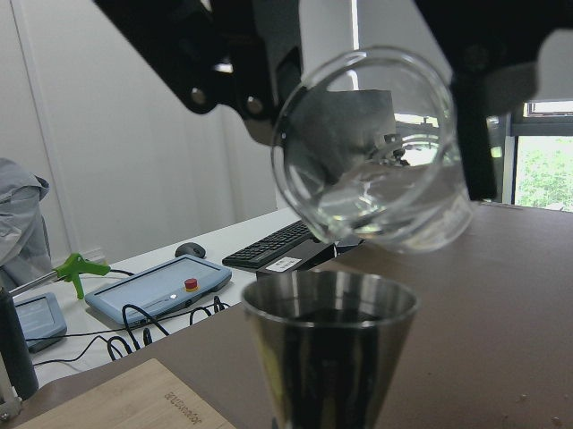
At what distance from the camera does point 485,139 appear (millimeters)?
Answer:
~100mm
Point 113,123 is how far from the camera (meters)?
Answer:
~2.434m
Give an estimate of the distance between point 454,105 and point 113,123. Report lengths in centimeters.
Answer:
~261.6cm
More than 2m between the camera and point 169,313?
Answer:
No
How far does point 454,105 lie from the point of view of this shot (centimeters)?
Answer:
~9.7cm
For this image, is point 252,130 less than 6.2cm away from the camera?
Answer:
No
